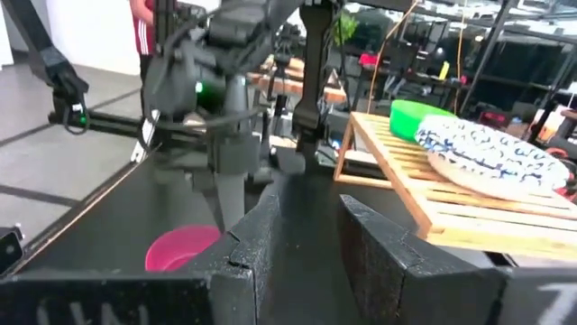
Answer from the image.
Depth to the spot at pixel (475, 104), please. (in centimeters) 414 cm
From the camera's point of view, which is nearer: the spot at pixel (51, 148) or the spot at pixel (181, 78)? the spot at pixel (181, 78)
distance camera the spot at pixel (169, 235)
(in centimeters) 41 cm
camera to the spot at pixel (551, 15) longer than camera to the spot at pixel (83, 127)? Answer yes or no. yes
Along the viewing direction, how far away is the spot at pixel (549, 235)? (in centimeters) 32 cm
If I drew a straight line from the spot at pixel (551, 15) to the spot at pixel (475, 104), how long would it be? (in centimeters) 127 cm
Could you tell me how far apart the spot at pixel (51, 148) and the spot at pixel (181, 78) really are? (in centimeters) 262 cm
